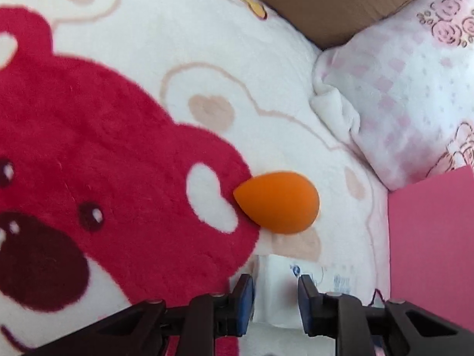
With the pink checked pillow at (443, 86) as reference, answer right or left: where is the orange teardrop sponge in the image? left
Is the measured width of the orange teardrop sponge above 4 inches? Nope
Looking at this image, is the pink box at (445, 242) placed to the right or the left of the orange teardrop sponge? right
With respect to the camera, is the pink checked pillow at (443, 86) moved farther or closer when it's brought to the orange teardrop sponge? closer
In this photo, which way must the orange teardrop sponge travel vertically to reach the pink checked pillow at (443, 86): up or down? up
